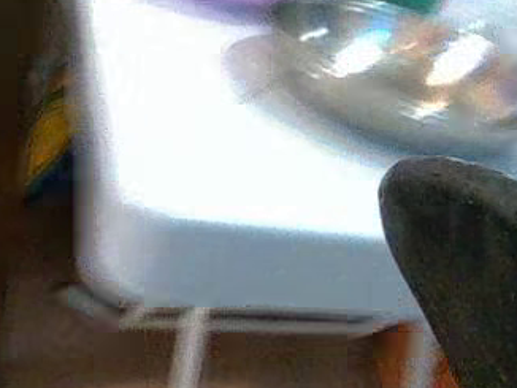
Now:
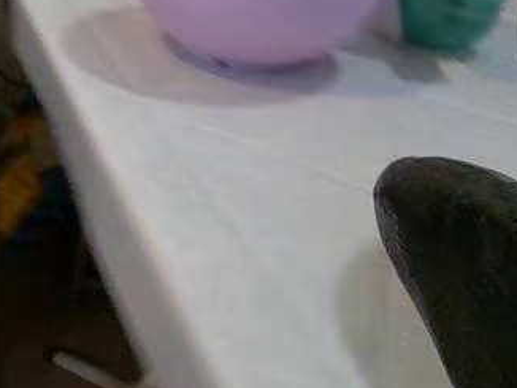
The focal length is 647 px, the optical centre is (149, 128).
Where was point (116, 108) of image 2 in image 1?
[117, 6]
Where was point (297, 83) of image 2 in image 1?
[258, 19]
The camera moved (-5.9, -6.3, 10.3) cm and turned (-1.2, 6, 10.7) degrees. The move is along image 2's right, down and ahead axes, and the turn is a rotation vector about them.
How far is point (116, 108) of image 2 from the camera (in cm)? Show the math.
In image 1: (117, 6)
Lens distortion: small
Corrected for the turn = (117, 6) rotated by (1.2, -6, -10.7) degrees = (25, 5)
Parallax in y = 5 - 108 = -103 px
Pixels from centre = 5 - 128 = -123 px
Depth = (focal length * move down - pixels from centre * move ahead) / parallax = (647 * (-6.3) - (-123) * 10.3) / (-103) = (-4076.1 - (-1266.9)) / (-103) = -2809.2 / (-103) = 27.3 cm
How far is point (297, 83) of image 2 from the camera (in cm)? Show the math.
In image 1: (258, 19)
Lens distortion: small
Corrected for the turn = (258, 19) rotated by (1.2, -6, -10.7) degrees = (167, -6)
Parallax in x = 167 - 297 = -130 px
Pixels from centre = 167 - 149 = 18 px
Depth = (focal length * move right - pixels from centre * move ahead) / parallax = (647 * (-5.9) - 18 * 10.3) / (-130) = (-3817.3 - 185.4) / (-130) = -4002.7 / (-130) = 30.8 cm
